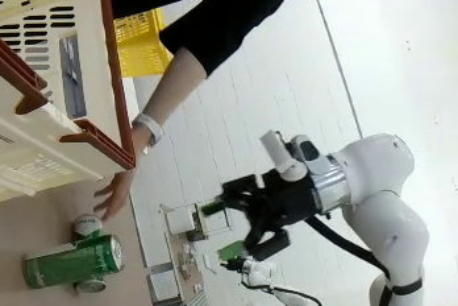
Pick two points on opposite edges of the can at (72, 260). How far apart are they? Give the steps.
Actual size ≈ 4.9 cm
Opposite edges: (68, 244), (77, 281)
Size in the image = √((77 - 68)² + (281 - 244)²) = 38 px
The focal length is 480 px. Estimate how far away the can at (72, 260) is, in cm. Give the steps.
Depth = focal length · actual size / size in the image = 480 · 4.9 / 38 = 61.9 cm
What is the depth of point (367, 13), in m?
4.264
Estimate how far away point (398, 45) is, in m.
4.223
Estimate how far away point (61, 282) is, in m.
0.588
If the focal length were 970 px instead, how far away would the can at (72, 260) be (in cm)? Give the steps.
Depth = focal length · actual size / size in the image = 970 · 4.9 / 38 = 125.1 cm
